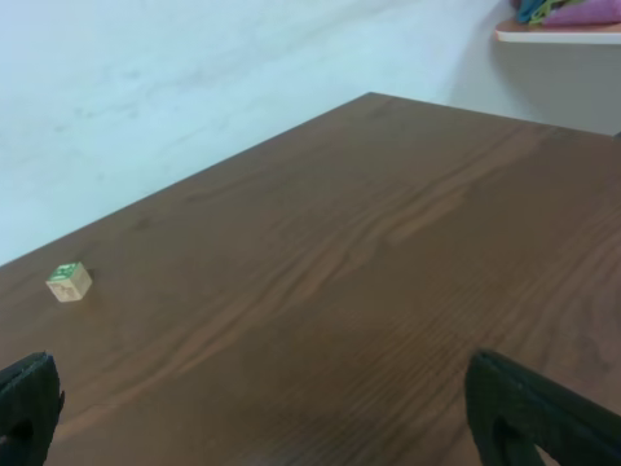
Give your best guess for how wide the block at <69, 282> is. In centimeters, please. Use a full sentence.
The physical width of the block at <69, 282> comes out to 4.1 centimeters.
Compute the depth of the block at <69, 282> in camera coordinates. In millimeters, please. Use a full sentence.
The distance from the camera to the block at <69, 282> is 443 millimeters.
